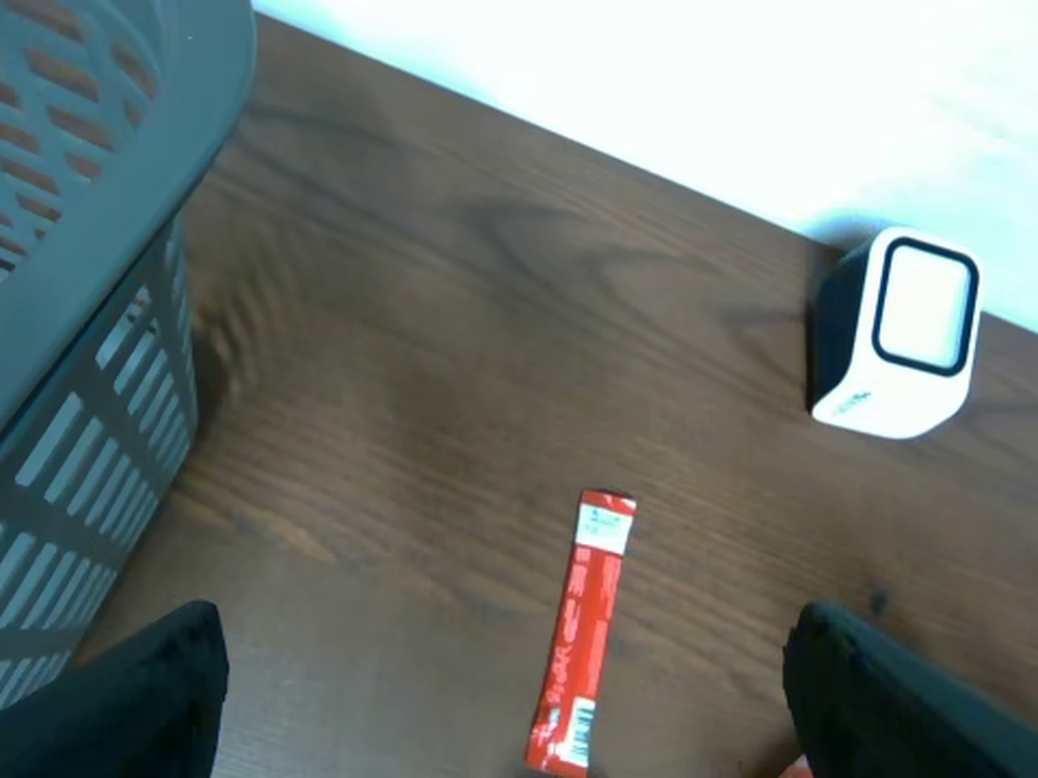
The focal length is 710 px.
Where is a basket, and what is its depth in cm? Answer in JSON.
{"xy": [20, 119], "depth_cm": 24.8}
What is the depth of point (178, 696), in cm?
8.2
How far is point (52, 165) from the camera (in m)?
0.264
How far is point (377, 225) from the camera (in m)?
0.471
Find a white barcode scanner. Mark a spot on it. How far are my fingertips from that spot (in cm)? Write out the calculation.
Where the fingertips would meet: pixel (499, 638), depth ≈ 9.5 cm
White barcode scanner: pixel (896, 312), depth ≈ 45.4 cm
Forward = object depth - fingertip depth = 45.4 - 9.5 = 35.9 cm
Right of the fingertips ≈ 25.4 cm
Down from the fingertips ≈ -8.4 cm
Distance = √(forward² + right² + down²) = √(35.9² + 25.4² + (-8.4)²) = 44.8 cm
